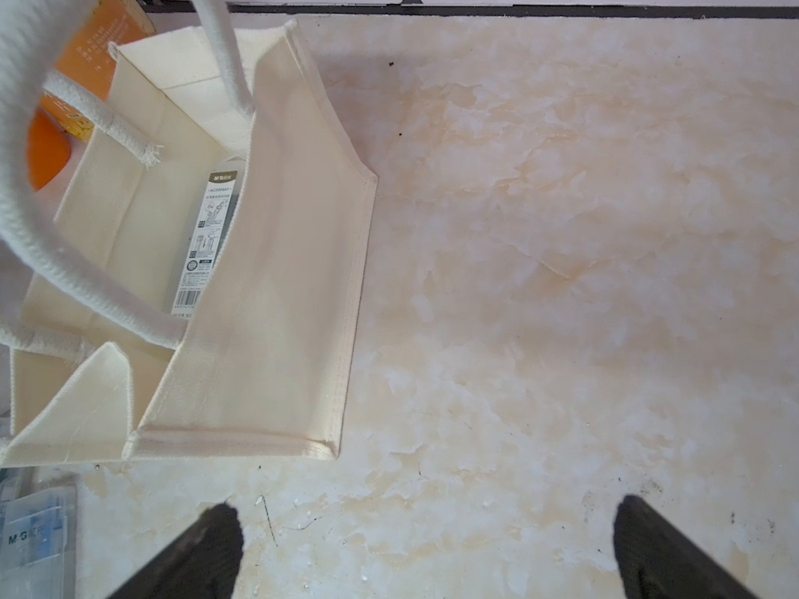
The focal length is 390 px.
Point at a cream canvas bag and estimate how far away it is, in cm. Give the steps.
Location: (229, 383)
Edge pixels: (157, 35), (167, 457)
Apparent span = √((167 - 157)² + (457 - 35)²) = 422 px
Actual span ≈ 22.8 cm
Distance = focal length × actual span / apparent span = 390 × 22.8 / 422 = 21.1 cm
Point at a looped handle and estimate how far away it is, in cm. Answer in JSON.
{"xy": [38, 10], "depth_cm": 8.3}
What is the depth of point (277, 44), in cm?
22.1
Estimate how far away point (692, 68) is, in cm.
37.4
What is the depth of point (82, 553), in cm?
29.4
